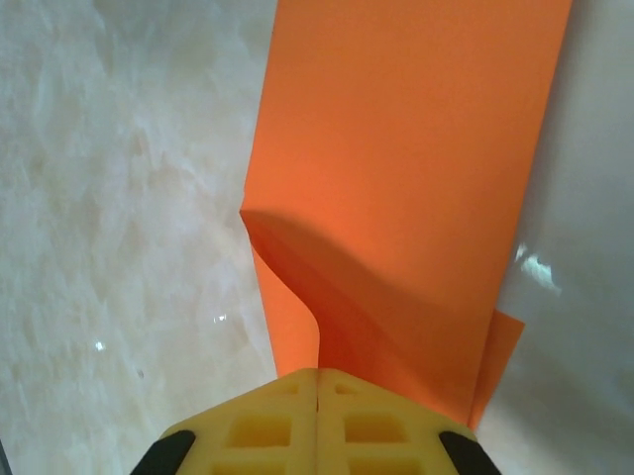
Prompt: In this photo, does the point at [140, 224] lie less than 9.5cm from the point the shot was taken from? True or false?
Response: False

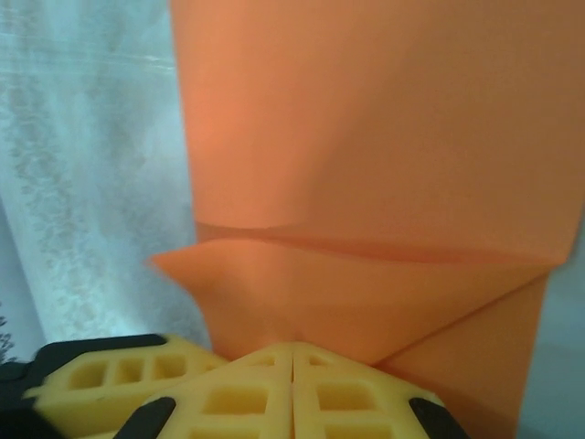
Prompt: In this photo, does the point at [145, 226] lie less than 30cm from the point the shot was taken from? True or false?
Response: True

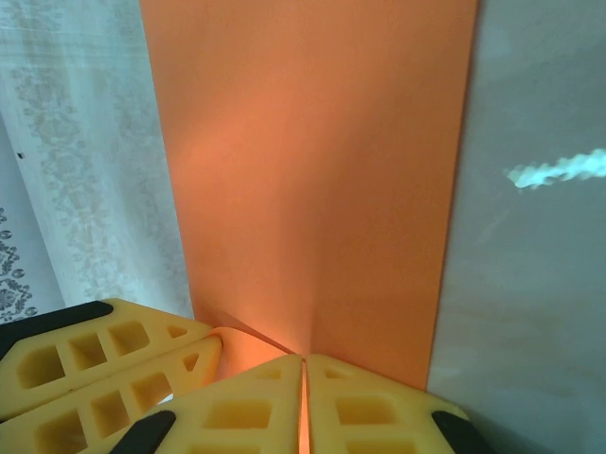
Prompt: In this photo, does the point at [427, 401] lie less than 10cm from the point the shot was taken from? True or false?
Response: True

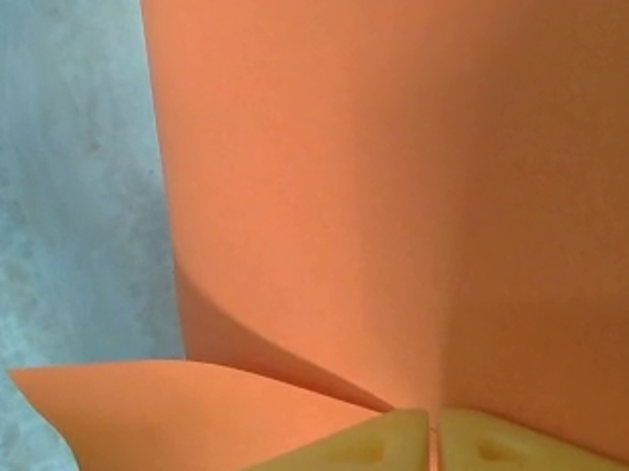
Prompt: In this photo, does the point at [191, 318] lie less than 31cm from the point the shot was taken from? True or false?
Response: True

